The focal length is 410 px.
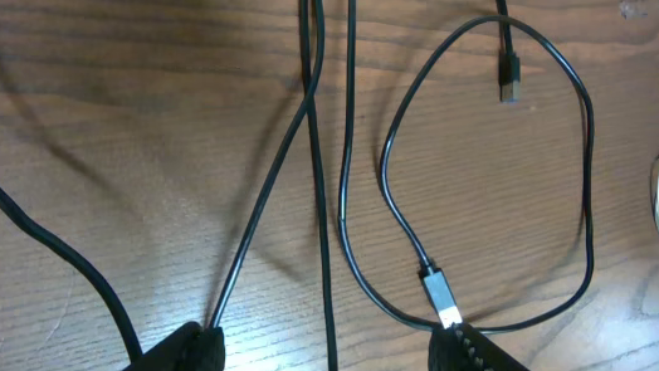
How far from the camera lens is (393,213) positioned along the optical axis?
10.27 inches

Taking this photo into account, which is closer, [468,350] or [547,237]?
[468,350]

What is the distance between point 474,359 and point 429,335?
201mm

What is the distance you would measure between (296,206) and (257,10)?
0.374 ft

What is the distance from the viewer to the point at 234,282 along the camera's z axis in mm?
222

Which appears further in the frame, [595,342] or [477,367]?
[595,342]

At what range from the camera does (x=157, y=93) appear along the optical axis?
0.213 m

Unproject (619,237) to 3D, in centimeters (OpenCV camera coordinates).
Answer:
(24.6, 4.4, 34.2)

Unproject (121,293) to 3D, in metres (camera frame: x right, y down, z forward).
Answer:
(-0.105, 0.055, 0.202)

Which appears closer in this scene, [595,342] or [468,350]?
[468,350]

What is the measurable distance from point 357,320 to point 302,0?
195mm

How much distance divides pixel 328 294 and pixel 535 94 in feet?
0.716

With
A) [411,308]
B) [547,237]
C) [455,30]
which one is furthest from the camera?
[547,237]

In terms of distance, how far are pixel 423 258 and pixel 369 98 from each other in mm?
109

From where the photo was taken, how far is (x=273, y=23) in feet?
0.783

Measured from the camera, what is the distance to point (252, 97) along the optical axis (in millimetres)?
232

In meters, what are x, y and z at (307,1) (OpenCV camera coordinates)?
(-0.013, -0.109, 0.246)

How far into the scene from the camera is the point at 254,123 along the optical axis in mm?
232

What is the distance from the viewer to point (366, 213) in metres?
0.255

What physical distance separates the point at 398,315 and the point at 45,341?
0.629 ft

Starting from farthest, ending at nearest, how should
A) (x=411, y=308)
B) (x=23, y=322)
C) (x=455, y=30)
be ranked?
(x=455, y=30) > (x=411, y=308) > (x=23, y=322)

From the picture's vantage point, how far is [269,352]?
229 mm

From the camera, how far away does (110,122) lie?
0.671 ft
